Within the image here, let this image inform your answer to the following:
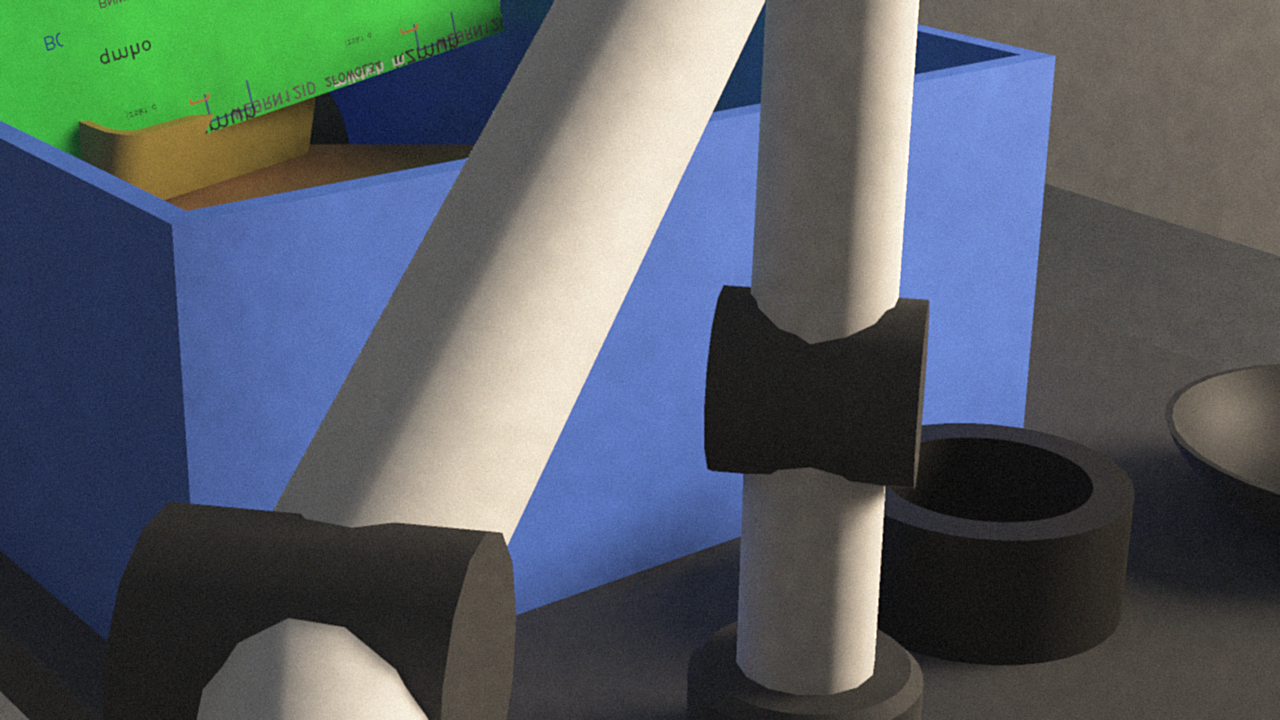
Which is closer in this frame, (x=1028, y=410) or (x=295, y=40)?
(x=1028, y=410)

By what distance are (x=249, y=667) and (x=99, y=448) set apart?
36.6 cm

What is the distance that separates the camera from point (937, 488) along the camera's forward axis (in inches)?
31.43

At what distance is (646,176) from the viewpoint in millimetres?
441

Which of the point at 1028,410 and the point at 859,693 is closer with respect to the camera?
the point at 859,693

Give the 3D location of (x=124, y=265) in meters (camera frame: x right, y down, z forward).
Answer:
(-0.161, -0.030, 0.653)

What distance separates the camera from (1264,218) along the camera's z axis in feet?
12.505

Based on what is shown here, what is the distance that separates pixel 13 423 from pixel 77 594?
0.068 m

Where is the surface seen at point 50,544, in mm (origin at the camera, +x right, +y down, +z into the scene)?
(-213, 67, 755)

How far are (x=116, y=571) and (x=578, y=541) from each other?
6.48 inches

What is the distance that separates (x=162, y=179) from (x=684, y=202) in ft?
1.087

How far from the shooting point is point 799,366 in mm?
596

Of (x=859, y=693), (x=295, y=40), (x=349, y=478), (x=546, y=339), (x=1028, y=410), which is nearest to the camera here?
(x=349, y=478)

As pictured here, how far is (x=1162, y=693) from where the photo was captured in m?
0.709

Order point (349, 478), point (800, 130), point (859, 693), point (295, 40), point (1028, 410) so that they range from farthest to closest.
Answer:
1. point (295, 40)
2. point (1028, 410)
3. point (859, 693)
4. point (800, 130)
5. point (349, 478)

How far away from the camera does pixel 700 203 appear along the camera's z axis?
755mm

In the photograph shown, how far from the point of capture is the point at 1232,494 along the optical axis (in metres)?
0.800

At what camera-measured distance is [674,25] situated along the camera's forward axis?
456mm

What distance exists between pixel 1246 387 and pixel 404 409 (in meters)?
0.587

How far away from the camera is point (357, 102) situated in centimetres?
127.8

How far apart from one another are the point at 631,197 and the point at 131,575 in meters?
0.132

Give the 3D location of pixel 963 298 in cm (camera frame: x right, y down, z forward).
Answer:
(13.4, -2.5, 86.5)

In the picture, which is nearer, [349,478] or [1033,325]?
[349,478]
